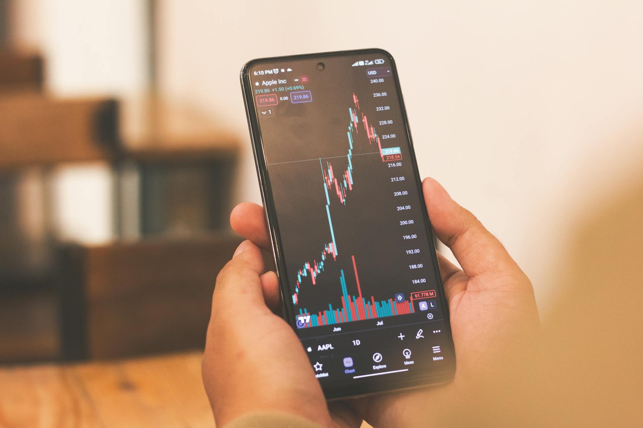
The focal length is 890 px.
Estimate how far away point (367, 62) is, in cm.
43.6
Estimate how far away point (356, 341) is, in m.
0.401
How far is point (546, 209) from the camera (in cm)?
46.0
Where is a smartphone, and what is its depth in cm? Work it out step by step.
Location: (349, 221)
Edge pixels: (308, 56), (390, 388)
Size in the image = √((390 − 308)² + (388 − 56)²) = 342 px
Physical size ≈ 15.8 cm
Depth = focal length × physical size ÷ size in the image = 890 × 15.8 ÷ 342 = 41.1 cm
